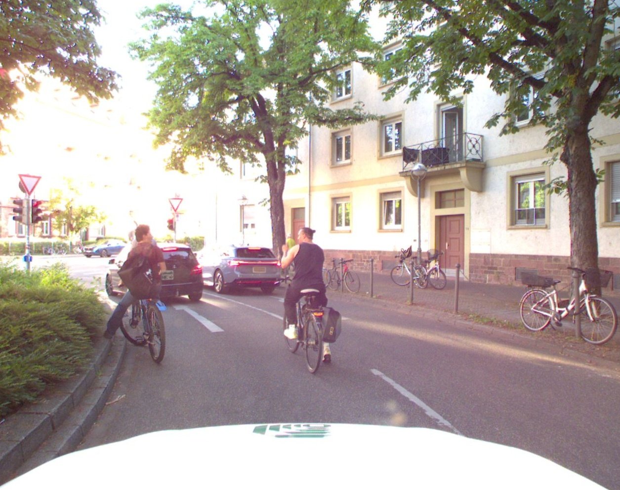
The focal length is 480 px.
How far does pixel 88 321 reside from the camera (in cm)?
594

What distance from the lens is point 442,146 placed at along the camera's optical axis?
18.1 meters

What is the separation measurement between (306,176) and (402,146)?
19.8ft

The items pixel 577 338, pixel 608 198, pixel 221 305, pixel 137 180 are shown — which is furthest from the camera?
pixel 137 180

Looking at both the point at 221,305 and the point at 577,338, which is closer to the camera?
the point at 577,338

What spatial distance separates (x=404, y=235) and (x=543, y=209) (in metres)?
5.85

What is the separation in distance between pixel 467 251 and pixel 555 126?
8316mm

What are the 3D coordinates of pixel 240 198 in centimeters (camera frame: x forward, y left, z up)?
(2347, 352, 226)

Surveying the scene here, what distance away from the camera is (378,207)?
20516mm

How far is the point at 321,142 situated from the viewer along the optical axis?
23.2m

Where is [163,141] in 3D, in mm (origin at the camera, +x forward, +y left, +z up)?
(18770, 5896, 4081)

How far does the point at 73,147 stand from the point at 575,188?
53.7 metres

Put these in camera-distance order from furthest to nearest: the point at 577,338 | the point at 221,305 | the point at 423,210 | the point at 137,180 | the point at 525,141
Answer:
the point at 137,180 → the point at 423,210 → the point at 525,141 → the point at 221,305 → the point at 577,338

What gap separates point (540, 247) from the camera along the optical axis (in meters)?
14.4

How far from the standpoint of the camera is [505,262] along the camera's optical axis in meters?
15.4

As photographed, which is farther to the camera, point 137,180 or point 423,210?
point 137,180

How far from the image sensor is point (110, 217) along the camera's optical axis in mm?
49428

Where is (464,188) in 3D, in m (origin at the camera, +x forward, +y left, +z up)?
(16.88, -5.27, 1.94)

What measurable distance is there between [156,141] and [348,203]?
1143 centimetres

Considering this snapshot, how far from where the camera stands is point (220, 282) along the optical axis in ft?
46.9

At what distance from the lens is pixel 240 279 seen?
1369 centimetres

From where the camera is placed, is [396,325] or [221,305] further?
[221,305]

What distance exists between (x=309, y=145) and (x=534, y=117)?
14.9 metres
